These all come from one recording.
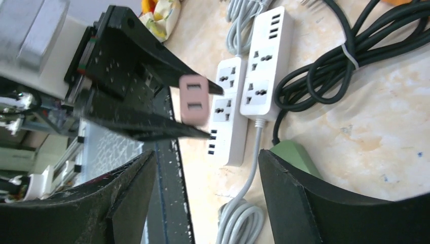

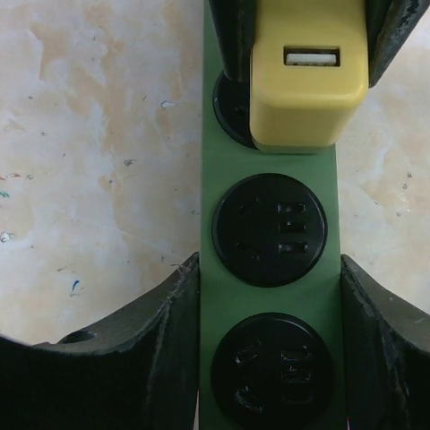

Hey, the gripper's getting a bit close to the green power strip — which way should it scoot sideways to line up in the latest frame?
right
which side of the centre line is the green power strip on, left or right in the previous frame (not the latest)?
right
